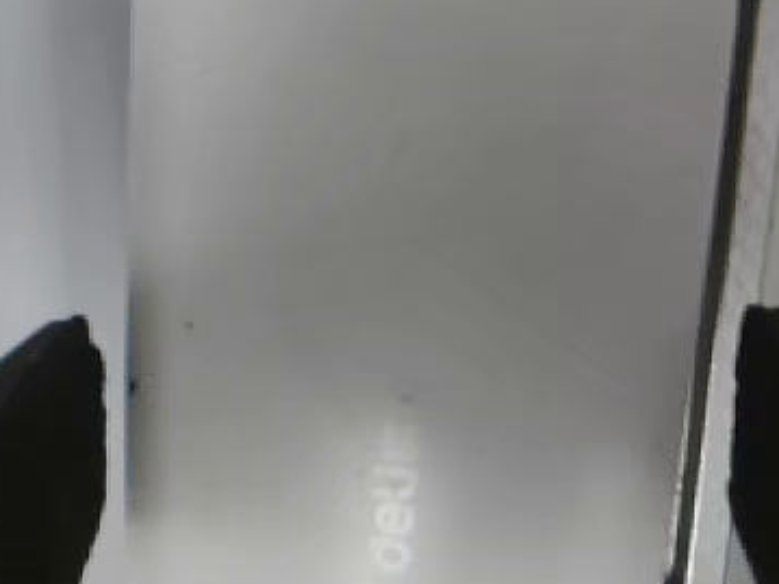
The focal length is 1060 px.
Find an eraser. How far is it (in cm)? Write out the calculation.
Pixel: (419, 179)
Endpoints: (130, 270), (700, 283)
Size in the image = √((700 − 130)² + (283 − 270)²) = 570 px
Physical size ≈ 6.4 cm
Distance = focal length × physical size ÷ size in the image = 1060 × 6.4 ÷ 570 = 11.9 cm
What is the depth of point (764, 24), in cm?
13.8
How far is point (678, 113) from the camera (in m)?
0.11
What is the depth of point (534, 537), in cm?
12.5
